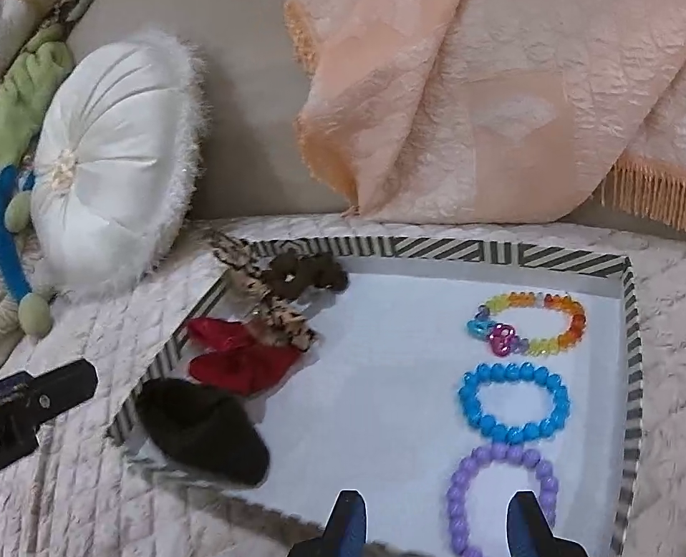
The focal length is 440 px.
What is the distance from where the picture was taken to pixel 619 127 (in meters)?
0.286

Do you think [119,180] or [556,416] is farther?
[119,180]

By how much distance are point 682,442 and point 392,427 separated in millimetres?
174

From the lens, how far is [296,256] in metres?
0.371

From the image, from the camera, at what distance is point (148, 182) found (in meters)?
0.490

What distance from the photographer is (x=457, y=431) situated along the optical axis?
23.3 centimetres

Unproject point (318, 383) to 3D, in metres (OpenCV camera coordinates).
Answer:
(-0.017, 0.071, 0.296)

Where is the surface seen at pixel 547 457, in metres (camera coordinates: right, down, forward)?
(0.107, 0.092, 0.201)

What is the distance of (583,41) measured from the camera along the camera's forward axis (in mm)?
284

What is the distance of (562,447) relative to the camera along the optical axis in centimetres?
20.3

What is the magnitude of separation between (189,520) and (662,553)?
0.276m

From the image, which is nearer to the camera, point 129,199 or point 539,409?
point 539,409

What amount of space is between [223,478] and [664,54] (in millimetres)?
428

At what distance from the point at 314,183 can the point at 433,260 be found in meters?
0.261

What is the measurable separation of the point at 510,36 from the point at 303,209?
0.346 m

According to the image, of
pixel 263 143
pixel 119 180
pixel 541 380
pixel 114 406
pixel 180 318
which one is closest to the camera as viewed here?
pixel 541 380

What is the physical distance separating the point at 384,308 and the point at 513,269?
102mm

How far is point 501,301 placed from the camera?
11.88 inches

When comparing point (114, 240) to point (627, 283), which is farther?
point (114, 240)

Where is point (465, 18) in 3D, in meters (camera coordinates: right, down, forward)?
(0.094, -0.246, 0.346)

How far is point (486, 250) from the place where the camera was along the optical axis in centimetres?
31.8

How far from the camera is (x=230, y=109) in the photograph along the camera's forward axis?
0.554m

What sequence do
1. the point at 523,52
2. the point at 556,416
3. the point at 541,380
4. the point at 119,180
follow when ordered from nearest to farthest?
the point at 556,416 < the point at 541,380 < the point at 523,52 < the point at 119,180
